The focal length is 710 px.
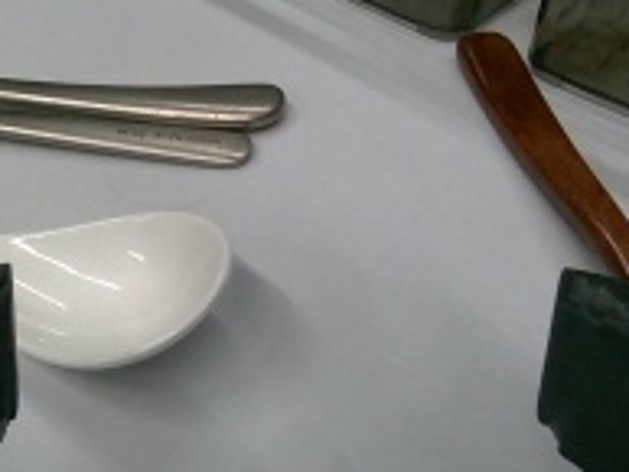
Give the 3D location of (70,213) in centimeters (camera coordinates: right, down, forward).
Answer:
(-6.4, -0.6, 17.8)

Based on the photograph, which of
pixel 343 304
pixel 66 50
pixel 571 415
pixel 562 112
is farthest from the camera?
pixel 66 50

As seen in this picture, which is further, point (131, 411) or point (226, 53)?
point (226, 53)

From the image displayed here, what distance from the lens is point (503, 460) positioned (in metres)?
0.136

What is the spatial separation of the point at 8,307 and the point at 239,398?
7.1 cm

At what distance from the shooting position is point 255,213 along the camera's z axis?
179mm

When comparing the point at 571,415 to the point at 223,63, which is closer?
the point at 571,415

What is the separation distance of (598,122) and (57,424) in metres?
0.159

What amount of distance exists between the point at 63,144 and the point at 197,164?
0.040 metres

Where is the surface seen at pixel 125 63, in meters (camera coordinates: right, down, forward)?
(-0.061, -0.056, 0.222)

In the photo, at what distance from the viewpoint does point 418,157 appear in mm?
192

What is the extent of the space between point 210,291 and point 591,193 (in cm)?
9.5

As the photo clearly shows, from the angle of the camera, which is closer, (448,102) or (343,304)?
(343,304)

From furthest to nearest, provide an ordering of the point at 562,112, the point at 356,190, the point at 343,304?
the point at 562,112 > the point at 356,190 > the point at 343,304

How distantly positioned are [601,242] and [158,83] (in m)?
0.130

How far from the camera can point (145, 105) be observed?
0.201 m

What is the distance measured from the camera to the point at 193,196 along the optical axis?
18.2 centimetres

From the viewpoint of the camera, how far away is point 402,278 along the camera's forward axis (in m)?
0.165

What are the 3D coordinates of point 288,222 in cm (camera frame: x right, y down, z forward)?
(-0.7, -0.3, 17.7)

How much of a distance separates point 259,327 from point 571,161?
0.286ft

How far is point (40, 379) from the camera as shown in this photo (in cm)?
14.5

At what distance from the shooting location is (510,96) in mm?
202

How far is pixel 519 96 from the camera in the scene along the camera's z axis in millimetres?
201
